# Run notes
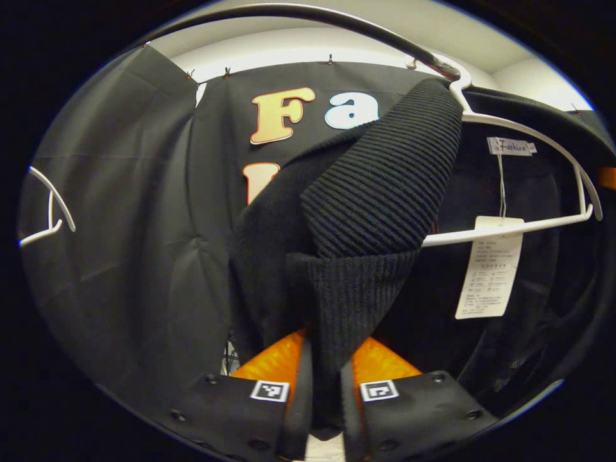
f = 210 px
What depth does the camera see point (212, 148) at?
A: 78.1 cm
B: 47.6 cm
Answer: A
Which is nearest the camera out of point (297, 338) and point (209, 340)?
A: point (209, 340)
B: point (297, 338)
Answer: B
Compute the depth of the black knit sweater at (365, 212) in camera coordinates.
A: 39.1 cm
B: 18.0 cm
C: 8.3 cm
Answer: C
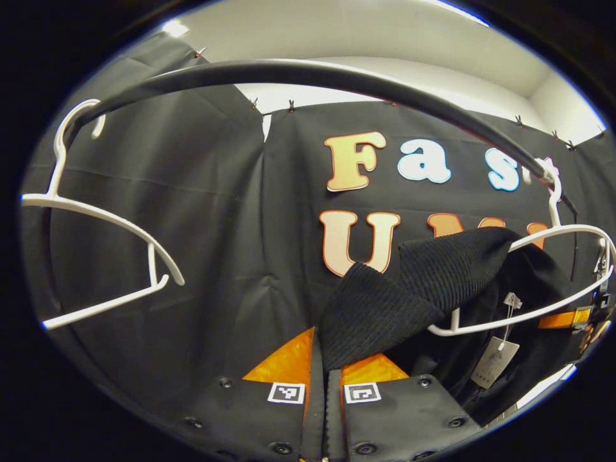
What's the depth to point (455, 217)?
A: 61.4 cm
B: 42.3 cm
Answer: A
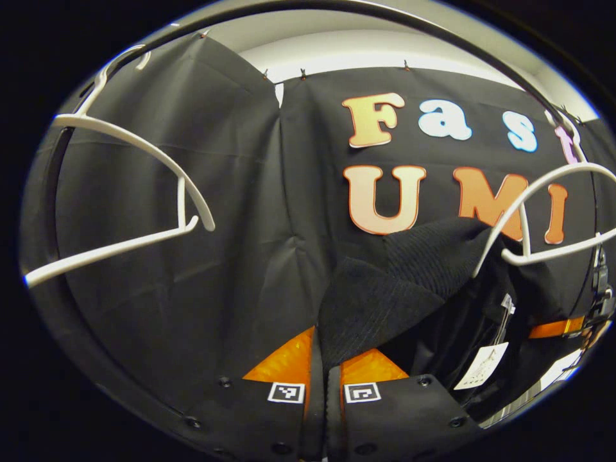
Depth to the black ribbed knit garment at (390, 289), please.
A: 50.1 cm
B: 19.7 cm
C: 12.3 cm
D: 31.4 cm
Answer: C
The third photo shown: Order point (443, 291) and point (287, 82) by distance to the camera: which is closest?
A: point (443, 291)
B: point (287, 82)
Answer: A
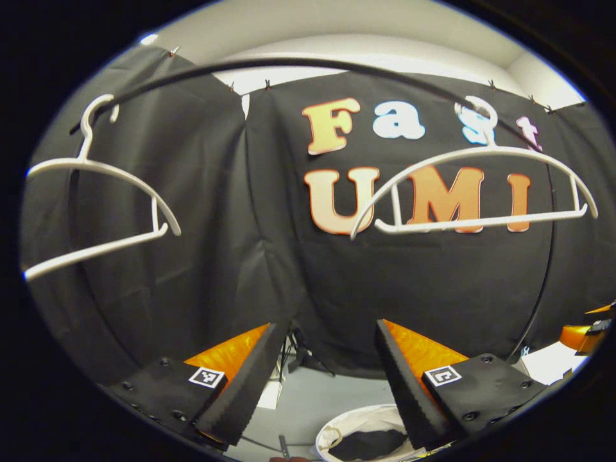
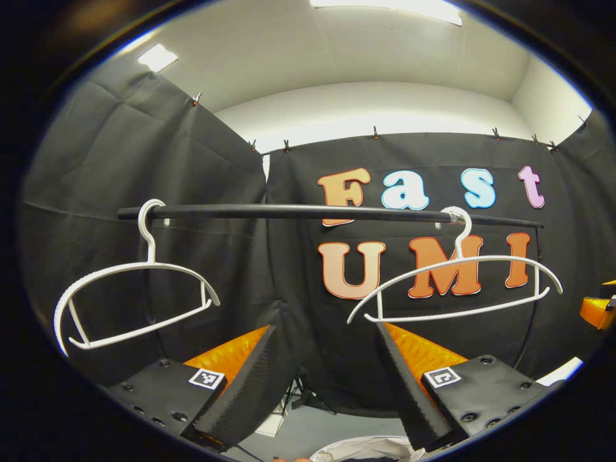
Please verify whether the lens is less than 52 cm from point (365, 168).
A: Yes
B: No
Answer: B
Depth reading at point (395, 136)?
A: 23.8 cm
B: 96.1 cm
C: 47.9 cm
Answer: B
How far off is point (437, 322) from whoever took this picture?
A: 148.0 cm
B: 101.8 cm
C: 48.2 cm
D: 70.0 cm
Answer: D
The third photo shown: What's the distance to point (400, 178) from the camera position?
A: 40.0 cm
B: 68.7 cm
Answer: B
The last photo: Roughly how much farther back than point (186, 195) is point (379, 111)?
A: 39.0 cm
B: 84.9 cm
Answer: A
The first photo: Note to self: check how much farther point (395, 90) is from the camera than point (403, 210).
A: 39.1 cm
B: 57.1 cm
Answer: B
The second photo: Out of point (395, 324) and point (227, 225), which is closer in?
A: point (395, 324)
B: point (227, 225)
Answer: A
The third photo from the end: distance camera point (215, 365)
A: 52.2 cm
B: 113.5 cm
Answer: A
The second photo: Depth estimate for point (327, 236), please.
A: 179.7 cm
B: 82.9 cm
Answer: B
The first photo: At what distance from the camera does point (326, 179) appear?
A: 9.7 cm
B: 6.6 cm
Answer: A
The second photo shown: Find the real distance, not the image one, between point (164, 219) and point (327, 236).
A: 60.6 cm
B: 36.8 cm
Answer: A
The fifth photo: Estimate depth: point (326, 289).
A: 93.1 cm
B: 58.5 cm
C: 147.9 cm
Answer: A
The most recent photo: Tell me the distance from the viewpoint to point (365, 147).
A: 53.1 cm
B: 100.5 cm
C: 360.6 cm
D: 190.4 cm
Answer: B
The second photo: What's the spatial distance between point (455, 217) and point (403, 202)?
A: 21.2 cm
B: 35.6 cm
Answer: A
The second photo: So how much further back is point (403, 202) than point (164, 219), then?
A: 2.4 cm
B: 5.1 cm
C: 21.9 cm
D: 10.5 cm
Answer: C
